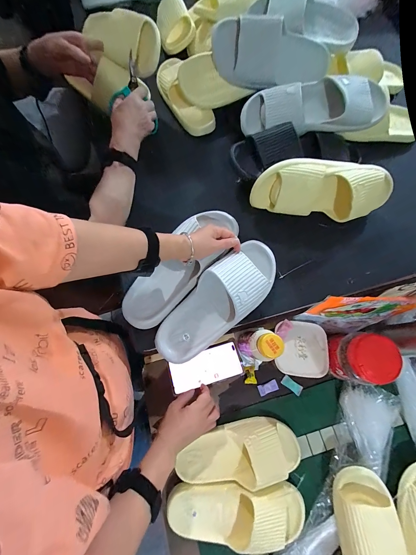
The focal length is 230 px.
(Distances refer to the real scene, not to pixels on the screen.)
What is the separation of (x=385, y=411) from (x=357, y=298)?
295 millimetres

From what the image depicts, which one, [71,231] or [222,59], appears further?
[222,59]

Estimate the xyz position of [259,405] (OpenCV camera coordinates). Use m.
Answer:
(0.113, 0.281, 0.518)

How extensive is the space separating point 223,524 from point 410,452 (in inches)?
16.27

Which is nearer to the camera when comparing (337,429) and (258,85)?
(337,429)

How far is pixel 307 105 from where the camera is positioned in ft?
1.692

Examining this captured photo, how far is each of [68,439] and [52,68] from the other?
2.327 feet

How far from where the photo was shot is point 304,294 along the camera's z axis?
490 mm

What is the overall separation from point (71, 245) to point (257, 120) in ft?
1.698

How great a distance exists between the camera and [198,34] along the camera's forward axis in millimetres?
653

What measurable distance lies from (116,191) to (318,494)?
71.7 cm

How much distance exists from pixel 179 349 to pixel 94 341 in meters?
0.146

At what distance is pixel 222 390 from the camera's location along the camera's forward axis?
525 mm

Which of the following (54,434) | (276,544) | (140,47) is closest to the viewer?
(54,434)

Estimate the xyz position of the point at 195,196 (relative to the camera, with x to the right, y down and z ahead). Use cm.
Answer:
(-3.2, -19.5, 56.7)

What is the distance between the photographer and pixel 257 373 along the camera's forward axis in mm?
541

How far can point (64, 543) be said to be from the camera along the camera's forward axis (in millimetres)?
186

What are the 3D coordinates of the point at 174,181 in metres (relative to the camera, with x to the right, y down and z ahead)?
(-0.083, -0.234, 0.570)

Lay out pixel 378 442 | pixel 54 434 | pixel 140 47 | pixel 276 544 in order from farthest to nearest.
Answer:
pixel 140 47, pixel 378 442, pixel 276 544, pixel 54 434

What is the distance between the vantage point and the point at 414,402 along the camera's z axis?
0.504 metres

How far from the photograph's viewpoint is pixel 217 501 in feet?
1.479

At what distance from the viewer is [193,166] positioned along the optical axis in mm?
587

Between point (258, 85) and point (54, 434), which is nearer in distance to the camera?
point (54, 434)
